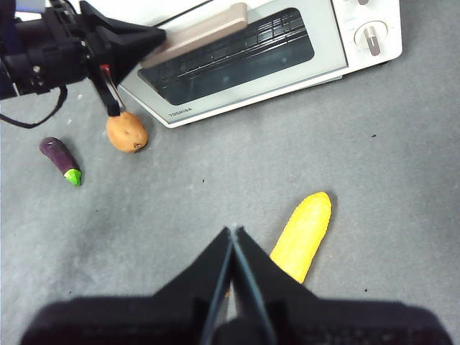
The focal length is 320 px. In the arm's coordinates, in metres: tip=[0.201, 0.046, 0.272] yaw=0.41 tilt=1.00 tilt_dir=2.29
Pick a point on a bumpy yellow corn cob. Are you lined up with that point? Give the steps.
Bumpy yellow corn cob: at (292, 253)
Spot straight below the gripper: (340, 320)
Gap right in the image ≈ -0.032 m
Gap up in the image ≈ 0.061 m
Image right, in the arm's axes = (cos(yaw), sin(yaw)) = (cos(0.41), sin(0.41)) = (0.917, 0.399)
Image up, in the arm's axes = (-sin(yaw), cos(yaw)) = (-0.399, 0.917)
Move = gap right · image right + gap up · image up = -0.032 · (0.917, 0.399) + 0.061 · (-0.399, 0.917) = (-0.054, 0.043) m
Goal = tip + move = (0.201, 0.046) + (-0.054, 0.043) = (0.147, 0.089) m
Distance to move = √((-0.054)² + 0.043²) = 0.069 m
Lined up (within 0.02 m)? 0.069 ≥ 0.02, so no
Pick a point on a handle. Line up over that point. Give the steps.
Handle: at (231, 21)
Spot straight below the gripper: (340, 320)
Gap right in the image ≈ -0.035 m
Gap up in the image ≈ 0.254 m
Image right, in the arm's axes = (cos(yaw), sin(yaw)) = (cos(0.41), sin(0.41)) = (0.917, 0.399)
Image up, in the arm's axes = (-sin(yaw), cos(yaw)) = (-0.399, 0.917)
Move = gap right · image right + gap up · image up = -0.035 · (0.917, 0.399) + 0.254 · (-0.399, 0.917) = (-0.133, 0.219) m
Goal = tip + move = (0.201, 0.046) + (-0.133, 0.219) = (0.068, 0.265) m
Distance to move = √((-0.133)² + 0.219²) = 0.256 m
Already lined up (within 0.02 m)? 0.256 ≥ 0.02, so no
